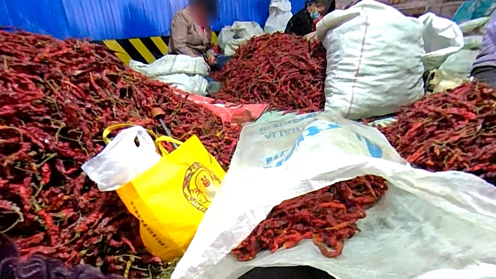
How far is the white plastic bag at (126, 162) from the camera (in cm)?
56.9
